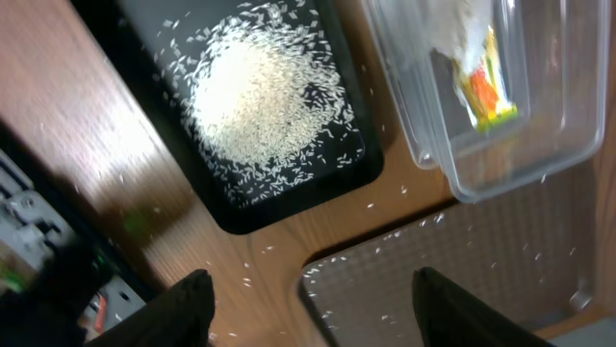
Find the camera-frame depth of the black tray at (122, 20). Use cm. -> Around 27.6 cm.
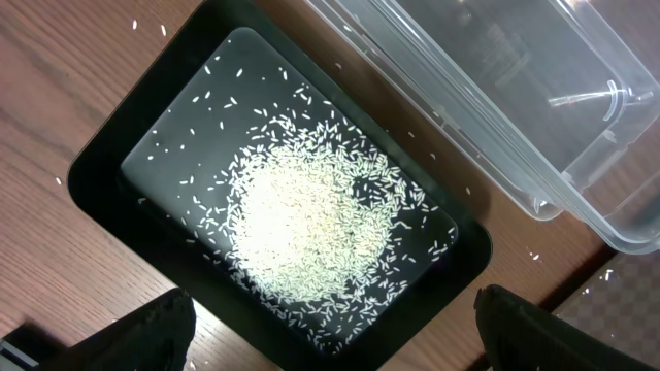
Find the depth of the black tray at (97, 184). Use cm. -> Around 25.4 cm.
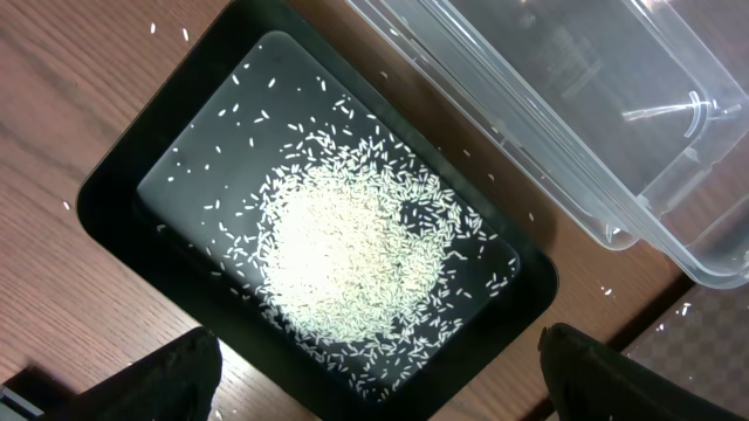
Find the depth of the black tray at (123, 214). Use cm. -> Around 26.4 cm.
